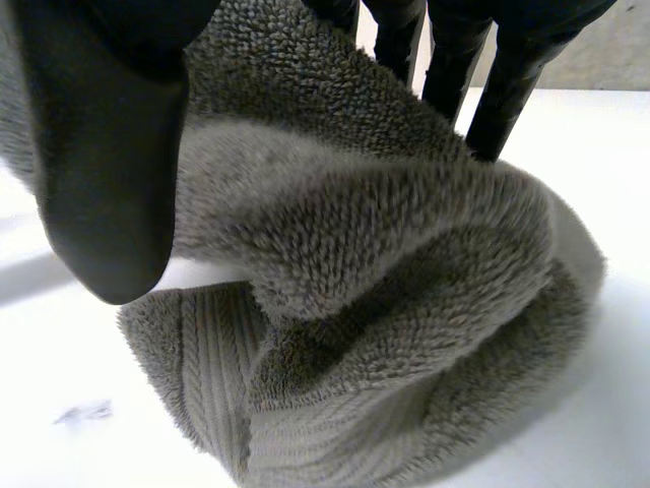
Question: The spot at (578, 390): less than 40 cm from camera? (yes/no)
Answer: yes

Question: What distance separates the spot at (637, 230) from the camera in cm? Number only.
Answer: 25.9

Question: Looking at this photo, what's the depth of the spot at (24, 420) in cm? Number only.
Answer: 20.3

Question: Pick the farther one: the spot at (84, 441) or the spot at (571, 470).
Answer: spot at (84, 441)

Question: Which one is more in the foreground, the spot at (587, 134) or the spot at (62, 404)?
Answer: spot at (62, 404)

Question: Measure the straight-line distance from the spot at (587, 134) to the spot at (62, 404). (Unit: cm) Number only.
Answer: 48.7

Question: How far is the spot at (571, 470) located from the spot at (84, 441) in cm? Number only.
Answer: 21.3

